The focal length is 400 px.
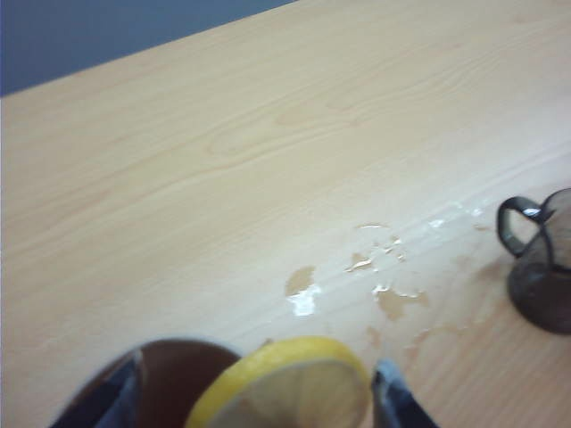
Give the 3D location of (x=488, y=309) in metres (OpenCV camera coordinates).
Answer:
(0.112, 0.054, 0.233)

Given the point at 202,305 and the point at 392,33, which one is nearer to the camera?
the point at 202,305

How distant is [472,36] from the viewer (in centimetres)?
42.8

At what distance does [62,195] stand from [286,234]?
0.176 meters

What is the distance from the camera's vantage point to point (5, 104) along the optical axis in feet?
1.278

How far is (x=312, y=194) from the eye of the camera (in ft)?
0.974

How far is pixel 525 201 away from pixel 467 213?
57 millimetres

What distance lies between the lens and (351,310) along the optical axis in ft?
0.779

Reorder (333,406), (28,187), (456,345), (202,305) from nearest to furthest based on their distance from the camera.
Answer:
(333,406)
(456,345)
(202,305)
(28,187)

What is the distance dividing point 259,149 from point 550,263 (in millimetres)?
219

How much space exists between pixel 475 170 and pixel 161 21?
350mm

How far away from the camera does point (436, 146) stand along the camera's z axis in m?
0.322

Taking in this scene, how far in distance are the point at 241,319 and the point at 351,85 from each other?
24.9 centimetres

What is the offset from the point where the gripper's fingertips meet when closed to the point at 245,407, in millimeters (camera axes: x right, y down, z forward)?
(-3, 13, 12)

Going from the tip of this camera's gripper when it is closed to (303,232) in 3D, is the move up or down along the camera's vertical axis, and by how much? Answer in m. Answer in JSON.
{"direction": "up", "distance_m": 0.026}

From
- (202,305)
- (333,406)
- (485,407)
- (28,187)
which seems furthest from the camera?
(28,187)

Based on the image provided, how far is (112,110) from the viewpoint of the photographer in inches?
14.79

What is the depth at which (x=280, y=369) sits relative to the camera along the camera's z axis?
0.107m

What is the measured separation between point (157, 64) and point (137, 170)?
0.517 ft

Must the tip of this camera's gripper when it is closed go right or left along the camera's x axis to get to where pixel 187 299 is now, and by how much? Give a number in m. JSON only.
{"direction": "left", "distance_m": 0.055}

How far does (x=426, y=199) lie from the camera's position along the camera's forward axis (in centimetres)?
28.9

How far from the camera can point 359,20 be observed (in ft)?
1.517

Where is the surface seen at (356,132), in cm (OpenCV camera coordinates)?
(5.3, -6.9, 33.9)

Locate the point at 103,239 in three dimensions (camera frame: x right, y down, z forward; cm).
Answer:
(-13.1, 1.7, 28.1)

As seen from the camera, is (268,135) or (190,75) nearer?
(268,135)

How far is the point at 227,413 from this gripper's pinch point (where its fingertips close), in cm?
1.9

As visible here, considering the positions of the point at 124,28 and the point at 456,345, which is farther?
the point at 124,28
